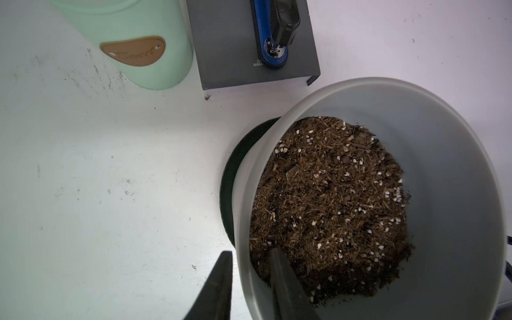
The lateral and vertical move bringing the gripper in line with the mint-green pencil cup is 101 millimetres to the left and 111 millimetres up.
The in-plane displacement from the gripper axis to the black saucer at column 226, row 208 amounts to 38 millimetres to the left and 88 millimetres down.
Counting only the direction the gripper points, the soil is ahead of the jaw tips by 87 millimetres.
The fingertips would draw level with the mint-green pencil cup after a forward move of 125 millimetres.
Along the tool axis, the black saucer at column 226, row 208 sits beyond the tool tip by 136 millimetres.
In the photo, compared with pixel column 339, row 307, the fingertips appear higher.
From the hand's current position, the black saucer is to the left.
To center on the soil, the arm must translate right.
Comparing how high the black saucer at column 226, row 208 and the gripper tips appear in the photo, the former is higher.
